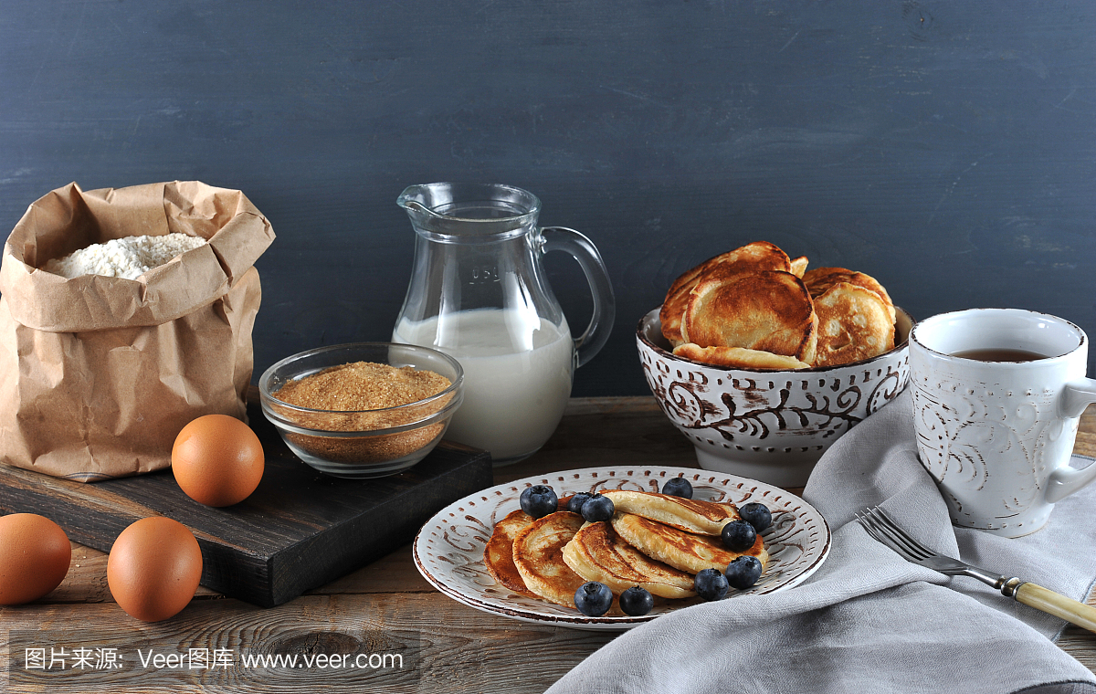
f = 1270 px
By real-world size, the winner out of the white plate with pancakes at (x=492, y=506) and the glass bowl of brown sugar at (x=362, y=405) is the white plate with pancakes.
In the real world, the longest dimension of the pancake at (x=680, y=545) is about 74 millimetres.
Looking at the white plate with pancakes at (x=492, y=506) and the brown egg at (x=153, y=568), the one further back is the white plate with pancakes.
The brown egg at (x=153, y=568) has a width of 43 millimetres.
A string stretched from the glass pitcher of milk at (x=498, y=310) to the white plate with pancakes at (x=492, y=506) would measure 132 millimetres.
